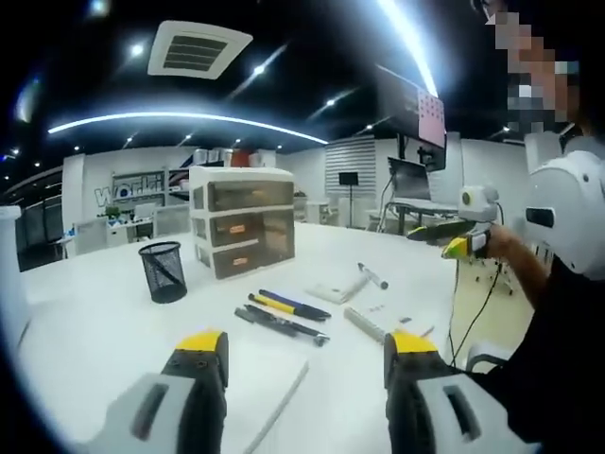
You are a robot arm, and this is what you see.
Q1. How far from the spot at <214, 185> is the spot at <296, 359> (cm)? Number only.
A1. 32

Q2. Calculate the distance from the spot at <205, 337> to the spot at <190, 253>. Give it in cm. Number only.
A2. 60

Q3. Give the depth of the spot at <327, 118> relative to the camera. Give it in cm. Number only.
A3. 395

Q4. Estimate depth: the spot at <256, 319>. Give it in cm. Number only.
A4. 26

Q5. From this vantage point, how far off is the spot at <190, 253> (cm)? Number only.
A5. 59

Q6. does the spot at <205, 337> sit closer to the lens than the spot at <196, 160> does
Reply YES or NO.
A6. YES

